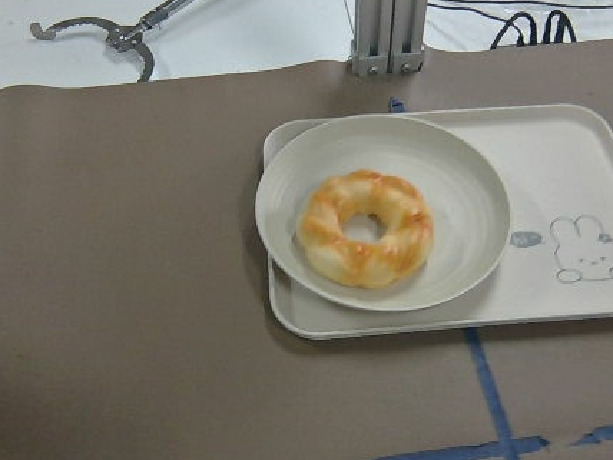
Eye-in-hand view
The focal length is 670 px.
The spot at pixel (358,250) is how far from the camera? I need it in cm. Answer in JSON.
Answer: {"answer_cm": 48.7}
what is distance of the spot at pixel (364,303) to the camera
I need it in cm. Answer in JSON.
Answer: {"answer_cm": 48.4}
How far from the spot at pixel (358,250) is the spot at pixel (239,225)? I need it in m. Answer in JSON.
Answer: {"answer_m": 0.110}
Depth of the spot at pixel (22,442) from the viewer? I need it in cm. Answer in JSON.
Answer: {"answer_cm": 43.9}
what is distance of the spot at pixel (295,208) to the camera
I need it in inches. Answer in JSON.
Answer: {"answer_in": 21.2}
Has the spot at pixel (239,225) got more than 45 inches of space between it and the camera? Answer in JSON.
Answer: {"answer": false}
